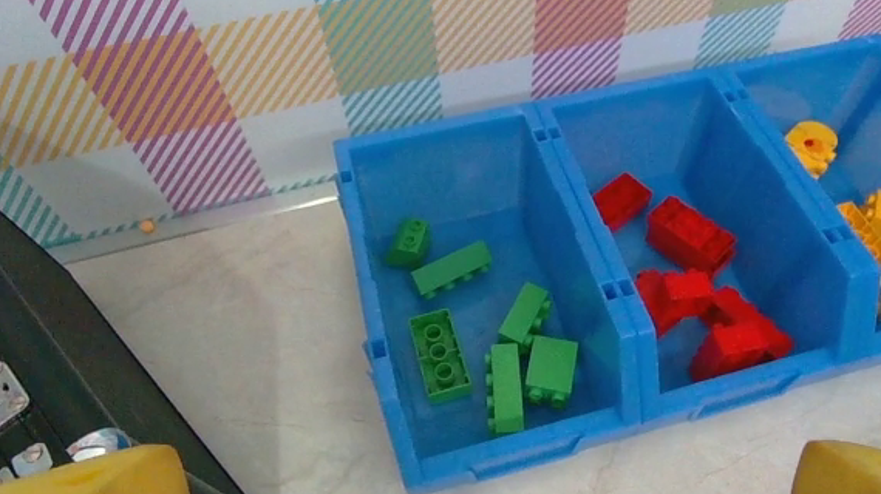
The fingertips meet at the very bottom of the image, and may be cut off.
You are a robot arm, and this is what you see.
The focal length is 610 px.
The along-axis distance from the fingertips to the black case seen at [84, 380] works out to 13.0 centimeters.
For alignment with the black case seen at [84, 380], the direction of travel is left.
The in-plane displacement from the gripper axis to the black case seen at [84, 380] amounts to 16.4 centimeters left and 8.5 centimeters down.
